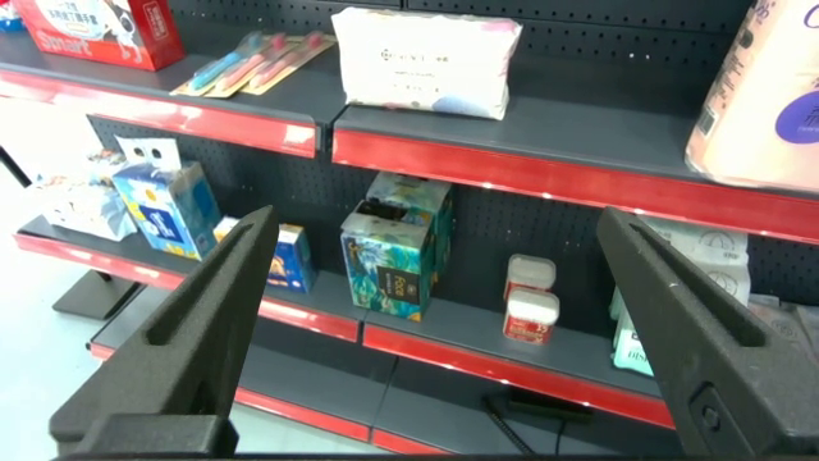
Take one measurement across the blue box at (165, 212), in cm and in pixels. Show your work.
Actual size ≈ 16.0 cm
Edges: (139, 225), (210, 190)
Apparent size = √((210 − 139)² + (225 − 190)²) = 79 px
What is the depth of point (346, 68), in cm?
48.5
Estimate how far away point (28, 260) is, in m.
1.486
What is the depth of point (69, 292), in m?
1.364
